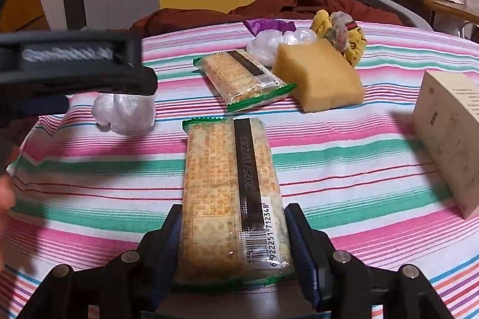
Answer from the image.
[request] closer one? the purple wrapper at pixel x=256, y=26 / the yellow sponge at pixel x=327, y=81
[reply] Going with the yellow sponge.
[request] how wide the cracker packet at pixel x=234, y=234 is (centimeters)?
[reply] It measures about 5 cm.
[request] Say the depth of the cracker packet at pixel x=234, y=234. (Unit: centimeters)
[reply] Somewhere near 10 cm.
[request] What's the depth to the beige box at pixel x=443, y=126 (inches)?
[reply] About 5 in.
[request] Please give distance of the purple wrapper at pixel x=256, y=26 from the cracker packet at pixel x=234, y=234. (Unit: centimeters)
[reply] I'd say 24 cm.
